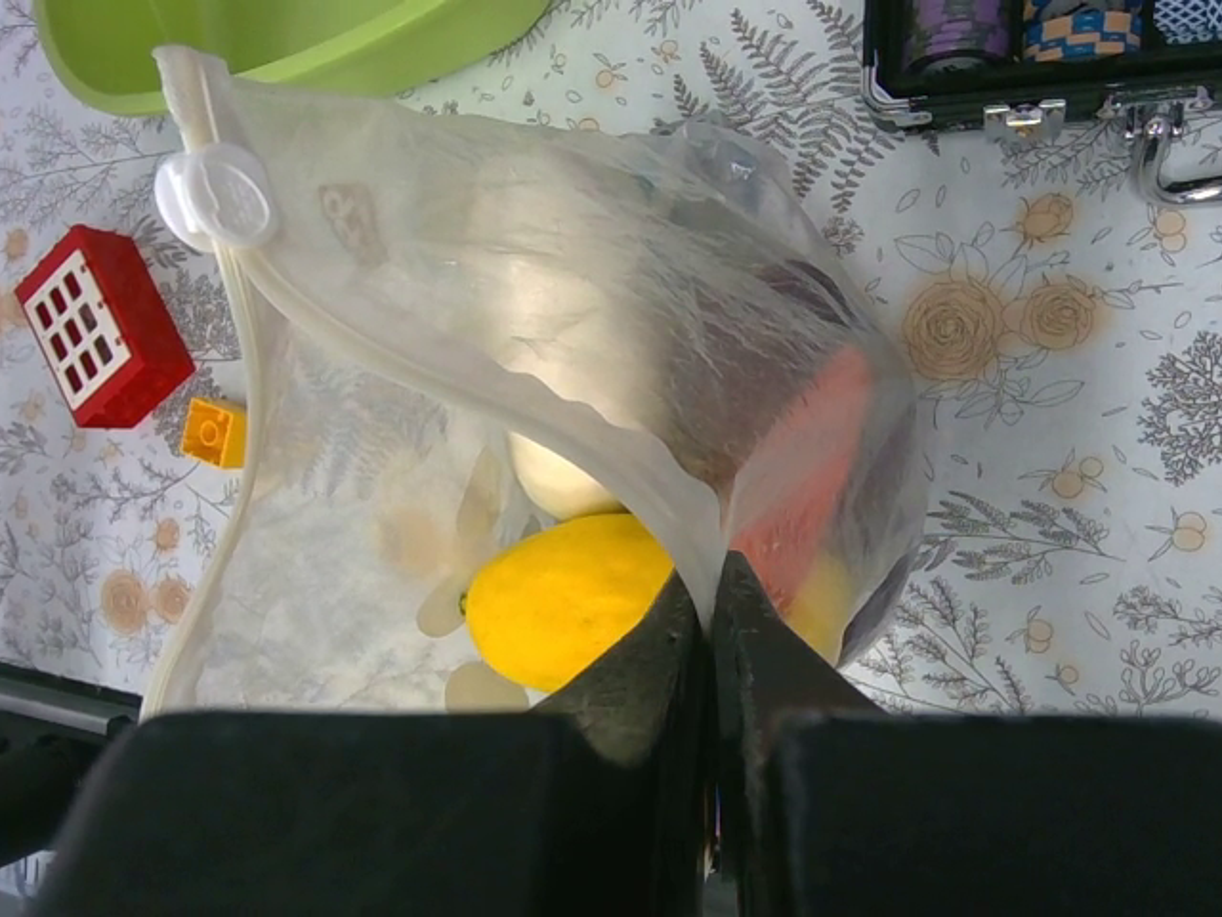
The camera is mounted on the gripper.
Input: Need to know how long the red block is before moving on.
Output: Approximately 0.104 m.
Input: I'm wondering whether the red block is less wide than 0.1 m. Return a boolean.
Output: True
